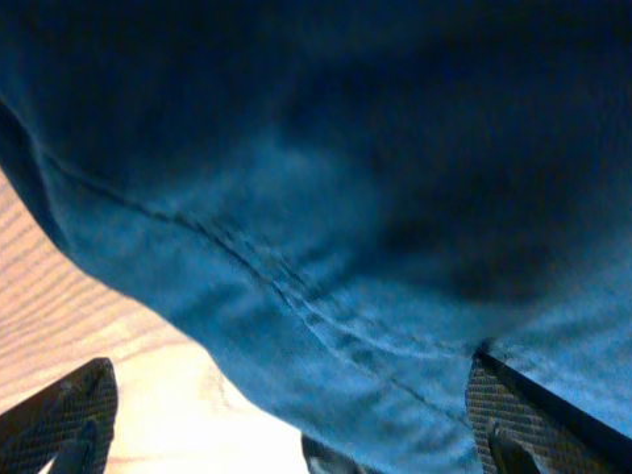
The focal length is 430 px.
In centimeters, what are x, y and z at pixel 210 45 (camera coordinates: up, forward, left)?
(2.9, 6.3, 1.6)

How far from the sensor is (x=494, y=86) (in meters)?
0.064

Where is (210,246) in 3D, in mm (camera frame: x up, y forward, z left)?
(-2, 72, 18)

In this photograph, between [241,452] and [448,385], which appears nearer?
[448,385]

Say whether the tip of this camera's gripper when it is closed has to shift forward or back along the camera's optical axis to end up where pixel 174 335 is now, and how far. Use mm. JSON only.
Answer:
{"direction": "forward", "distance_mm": 75}

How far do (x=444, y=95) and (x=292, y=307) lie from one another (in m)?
0.044

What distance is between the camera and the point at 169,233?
7.0 cm

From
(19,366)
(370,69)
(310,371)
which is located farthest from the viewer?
(19,366)

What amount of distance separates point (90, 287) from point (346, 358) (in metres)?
0.119

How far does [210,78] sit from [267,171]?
0.017 metres

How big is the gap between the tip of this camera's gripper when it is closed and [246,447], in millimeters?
145

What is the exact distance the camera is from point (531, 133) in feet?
0.221

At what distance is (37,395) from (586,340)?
108 millimetres

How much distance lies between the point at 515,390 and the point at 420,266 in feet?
0.093

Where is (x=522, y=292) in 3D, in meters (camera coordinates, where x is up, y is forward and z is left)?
(-0.011, 0.083, -0.039)

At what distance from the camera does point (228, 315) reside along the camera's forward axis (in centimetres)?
8.1

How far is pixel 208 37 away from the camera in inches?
2.47

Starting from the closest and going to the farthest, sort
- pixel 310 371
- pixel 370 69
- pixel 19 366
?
1. pixel 370 69
2. pixel 310 371
3. pixel 19 366

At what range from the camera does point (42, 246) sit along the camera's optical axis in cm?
15.0

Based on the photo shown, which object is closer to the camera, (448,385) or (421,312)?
(421,312)

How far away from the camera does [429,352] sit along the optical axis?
90 millimetres

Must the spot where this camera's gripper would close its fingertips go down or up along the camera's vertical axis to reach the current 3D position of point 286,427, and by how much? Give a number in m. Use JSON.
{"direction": "down", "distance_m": 0.054}

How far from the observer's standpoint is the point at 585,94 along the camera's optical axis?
0.212 feet

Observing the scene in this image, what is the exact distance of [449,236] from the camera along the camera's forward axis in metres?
0.075

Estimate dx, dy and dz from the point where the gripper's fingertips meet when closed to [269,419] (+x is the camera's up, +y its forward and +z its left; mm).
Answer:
(-50, 101, 15)

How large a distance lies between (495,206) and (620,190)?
2.0 centimetres
